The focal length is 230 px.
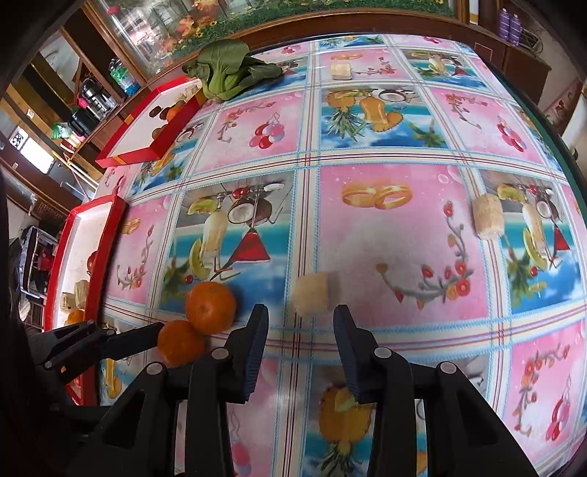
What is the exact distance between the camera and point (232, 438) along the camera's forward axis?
11.9cm

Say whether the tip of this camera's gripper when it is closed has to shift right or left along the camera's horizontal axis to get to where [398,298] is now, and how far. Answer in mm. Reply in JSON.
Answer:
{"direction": "right", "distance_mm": 62}

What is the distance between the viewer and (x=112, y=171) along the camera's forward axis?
315 mm

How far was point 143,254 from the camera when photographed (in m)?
0.21

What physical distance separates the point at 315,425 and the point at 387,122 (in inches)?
10.36

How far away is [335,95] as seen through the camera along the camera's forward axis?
0.726 ft

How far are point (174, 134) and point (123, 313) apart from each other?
26.7 centimetres

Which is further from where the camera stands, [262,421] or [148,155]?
[148,155]

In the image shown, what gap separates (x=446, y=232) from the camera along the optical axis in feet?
0.45

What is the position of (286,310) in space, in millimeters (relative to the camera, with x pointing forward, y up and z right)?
(147, -38, -8)

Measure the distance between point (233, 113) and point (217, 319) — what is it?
26.8cm

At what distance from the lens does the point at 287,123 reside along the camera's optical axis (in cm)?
21.7

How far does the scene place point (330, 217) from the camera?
16.3 centimetres

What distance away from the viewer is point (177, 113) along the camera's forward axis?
0.863 ft

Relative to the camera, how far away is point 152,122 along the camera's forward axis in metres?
0.34

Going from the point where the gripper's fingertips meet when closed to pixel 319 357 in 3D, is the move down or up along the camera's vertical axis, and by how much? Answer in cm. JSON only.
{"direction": "down", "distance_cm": 2.9}

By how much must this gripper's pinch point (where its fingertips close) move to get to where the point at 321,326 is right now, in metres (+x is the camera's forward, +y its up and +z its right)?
(0.009, -0.010, 0.013)

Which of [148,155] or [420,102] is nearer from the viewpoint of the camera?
[420,102]

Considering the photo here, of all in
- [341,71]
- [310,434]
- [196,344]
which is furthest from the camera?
[341,71]

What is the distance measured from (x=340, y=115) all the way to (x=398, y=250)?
15.7 cm

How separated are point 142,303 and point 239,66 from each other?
1.059 feet

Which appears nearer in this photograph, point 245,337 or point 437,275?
point 245,337

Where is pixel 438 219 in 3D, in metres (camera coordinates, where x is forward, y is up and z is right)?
(0.141, 0.024, 0.102)

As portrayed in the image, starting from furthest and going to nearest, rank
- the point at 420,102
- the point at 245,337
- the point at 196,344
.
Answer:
1. the point at 420,102
2. the point at 196,344
3. the point at 245,337

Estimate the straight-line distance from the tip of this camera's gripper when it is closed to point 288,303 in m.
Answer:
0.02

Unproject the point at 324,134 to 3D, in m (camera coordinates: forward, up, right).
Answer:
(0.197, 0.114, 0.024)

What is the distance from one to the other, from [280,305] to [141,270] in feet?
0.54
